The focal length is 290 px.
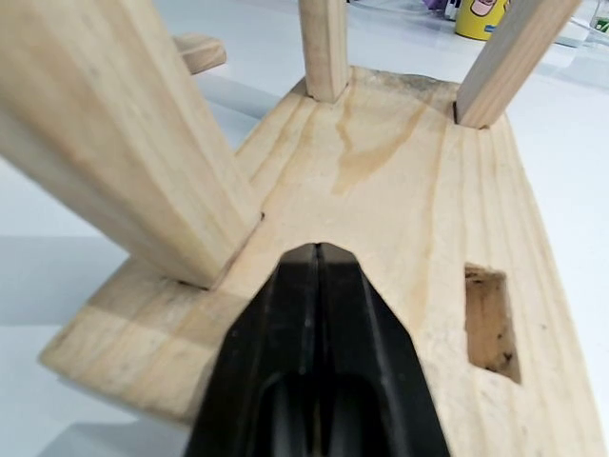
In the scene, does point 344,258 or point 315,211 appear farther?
point 315,211

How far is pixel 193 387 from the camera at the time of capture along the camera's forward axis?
7.2cm

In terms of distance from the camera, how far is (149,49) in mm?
65

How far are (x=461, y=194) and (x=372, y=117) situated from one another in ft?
0.236

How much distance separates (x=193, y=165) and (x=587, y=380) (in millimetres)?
124

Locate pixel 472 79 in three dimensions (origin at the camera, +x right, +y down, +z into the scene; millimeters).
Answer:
(96, -96, 170)

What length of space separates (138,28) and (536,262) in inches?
5.49

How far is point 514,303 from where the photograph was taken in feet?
0.308

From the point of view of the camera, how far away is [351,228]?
11.2 cm

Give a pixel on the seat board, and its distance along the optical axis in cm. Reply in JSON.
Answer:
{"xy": [389, 181], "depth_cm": 13.2}

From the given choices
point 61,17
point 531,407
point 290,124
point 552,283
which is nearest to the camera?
point 61,17

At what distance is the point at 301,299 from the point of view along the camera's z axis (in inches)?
2.59

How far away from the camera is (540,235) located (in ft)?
0.383

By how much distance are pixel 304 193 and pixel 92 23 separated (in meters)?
0.083

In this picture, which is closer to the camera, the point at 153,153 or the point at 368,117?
the point at 153,153

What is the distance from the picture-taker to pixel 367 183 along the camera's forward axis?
0.131 metres

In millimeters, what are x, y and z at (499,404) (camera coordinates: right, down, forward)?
(50, 42, 76)

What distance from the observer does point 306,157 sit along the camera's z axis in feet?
0.464
